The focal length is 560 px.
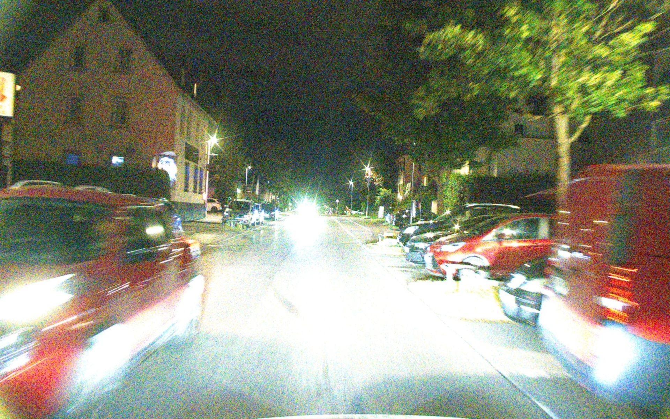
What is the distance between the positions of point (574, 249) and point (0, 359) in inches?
158

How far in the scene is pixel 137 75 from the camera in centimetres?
3334

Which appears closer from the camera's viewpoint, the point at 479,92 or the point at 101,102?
the point at 479,92

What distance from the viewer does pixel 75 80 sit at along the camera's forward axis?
3318cm

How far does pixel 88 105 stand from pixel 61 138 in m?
2.41

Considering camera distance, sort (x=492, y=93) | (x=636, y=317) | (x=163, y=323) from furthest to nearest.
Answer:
(x=492, y=93) → (x=163, y=323) → (x=636, y=317)

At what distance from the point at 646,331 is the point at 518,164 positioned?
1384 inches

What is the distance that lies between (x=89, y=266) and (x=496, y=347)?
14.4 ft

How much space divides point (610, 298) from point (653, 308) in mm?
457

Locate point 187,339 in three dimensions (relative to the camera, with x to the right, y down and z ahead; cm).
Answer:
(-171, 142, 628)

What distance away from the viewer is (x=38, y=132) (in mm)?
32594

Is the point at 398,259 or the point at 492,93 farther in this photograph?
the point at 398,259

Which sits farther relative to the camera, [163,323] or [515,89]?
[515,89]

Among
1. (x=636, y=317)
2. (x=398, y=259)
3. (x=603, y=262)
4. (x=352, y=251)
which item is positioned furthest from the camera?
(x=352, y=251)

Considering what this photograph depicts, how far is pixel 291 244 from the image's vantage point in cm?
2216

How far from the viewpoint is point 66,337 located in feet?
11.5

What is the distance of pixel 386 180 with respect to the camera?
74.5 meters

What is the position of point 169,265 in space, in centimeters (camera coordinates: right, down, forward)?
(-151, 50, 498)

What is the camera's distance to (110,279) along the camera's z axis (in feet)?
12.7

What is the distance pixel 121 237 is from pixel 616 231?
4121 millimetres

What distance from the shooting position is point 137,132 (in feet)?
109

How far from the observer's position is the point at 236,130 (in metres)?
31.4

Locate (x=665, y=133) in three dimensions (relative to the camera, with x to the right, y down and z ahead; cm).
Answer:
(1574, -334, 2730)
